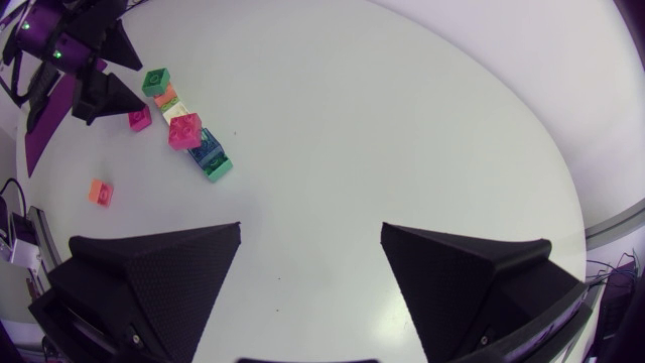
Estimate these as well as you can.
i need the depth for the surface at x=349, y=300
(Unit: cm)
Estimated at 21.2 cm.

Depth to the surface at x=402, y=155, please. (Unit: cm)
I'd say 28.9 cm.

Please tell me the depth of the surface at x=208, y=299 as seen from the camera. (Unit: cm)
The camera is 7.7 cm from the surface at x=208, y=299.

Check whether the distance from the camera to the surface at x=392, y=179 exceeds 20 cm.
Yep.

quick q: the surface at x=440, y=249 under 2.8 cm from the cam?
Nope.

